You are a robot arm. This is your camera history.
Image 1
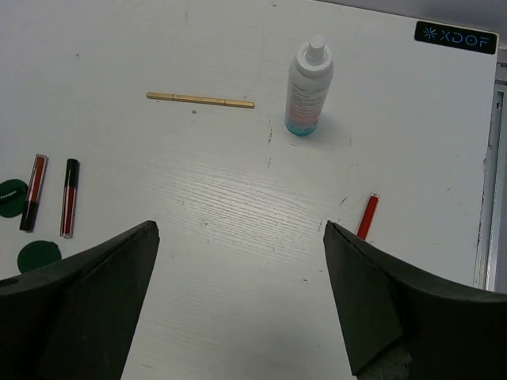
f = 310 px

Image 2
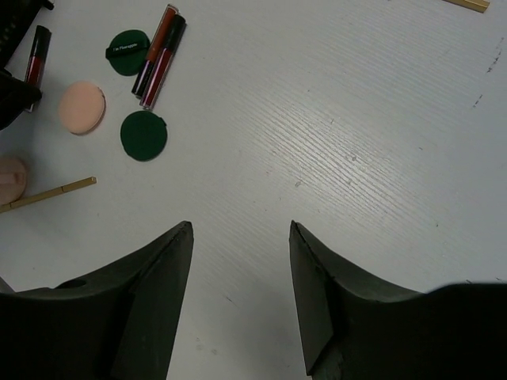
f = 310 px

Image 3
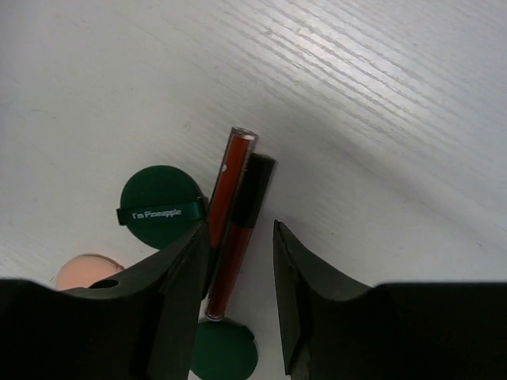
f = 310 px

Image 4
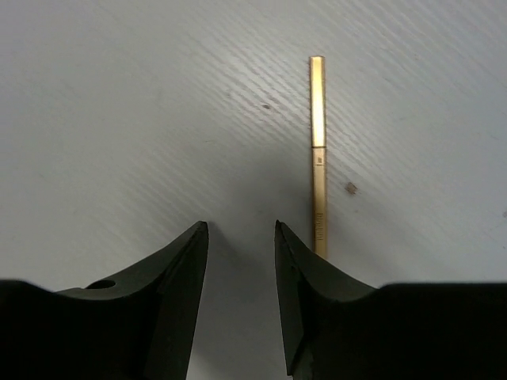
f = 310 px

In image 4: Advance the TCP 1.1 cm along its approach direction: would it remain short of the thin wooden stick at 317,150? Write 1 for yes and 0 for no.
1
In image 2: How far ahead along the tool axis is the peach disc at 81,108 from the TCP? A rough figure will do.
approx. 21 cm
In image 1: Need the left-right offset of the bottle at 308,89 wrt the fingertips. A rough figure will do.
6 cm right
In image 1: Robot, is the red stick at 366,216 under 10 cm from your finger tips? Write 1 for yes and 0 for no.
0
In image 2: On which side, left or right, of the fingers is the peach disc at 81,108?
left
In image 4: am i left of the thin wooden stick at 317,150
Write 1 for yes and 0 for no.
1
